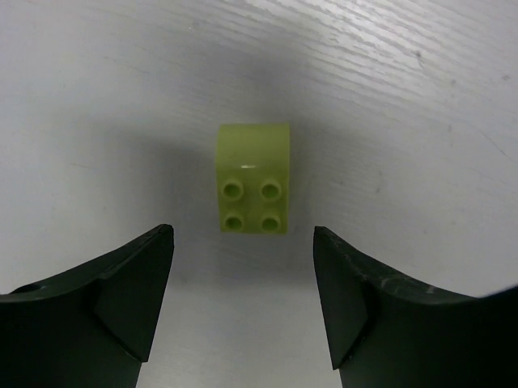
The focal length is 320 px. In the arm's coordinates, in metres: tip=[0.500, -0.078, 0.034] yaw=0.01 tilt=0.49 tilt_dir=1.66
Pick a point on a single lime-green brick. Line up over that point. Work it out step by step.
Single lime-green brick: pixel (252, 180)
Where the gripper would land: (241, 232)
Gap right in the picture ~ 0.005 m
Gap up in the picture ~ 0.028 m
Picture right, in the arm's axes = (cos(yaw), sin(yaw)) = (cos(0.01), sin(0.01)) = (1.000, 0.010)
Picture up, in the arm's axes = (-sin(yaw), cos(yaw)) = (-0.010, 1.000)
Move = gap right * picture right + gap up * picture up = 0.005 * (1.000, 0.010) + 0.028 * (-0.010, 1.000) = (0.005, 0.028) m
Target = tip + move = (0.500, -0.078) + (0.005, 0.028) = (0.505, -0.050) m
Distance to move = sqrt(0.005**2 + 0.028**2) = 0.028 m
Lined up to begin with (within 0.02 m)? 0.028 >= 0.02, so no
